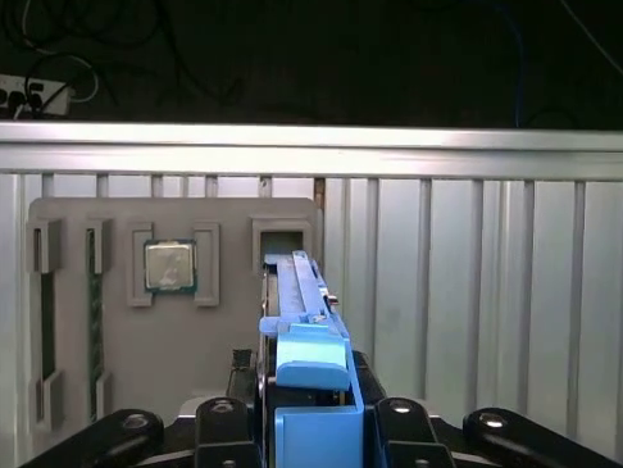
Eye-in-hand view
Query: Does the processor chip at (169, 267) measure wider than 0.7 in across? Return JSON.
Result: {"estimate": true}
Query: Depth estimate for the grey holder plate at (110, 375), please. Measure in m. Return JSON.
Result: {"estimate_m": 0.363}
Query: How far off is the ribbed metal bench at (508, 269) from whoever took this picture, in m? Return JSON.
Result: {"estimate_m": 0.384}
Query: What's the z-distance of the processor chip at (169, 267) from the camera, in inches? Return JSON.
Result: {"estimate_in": 13.9}
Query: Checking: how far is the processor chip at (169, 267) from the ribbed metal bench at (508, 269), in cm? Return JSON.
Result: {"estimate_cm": 25.2}
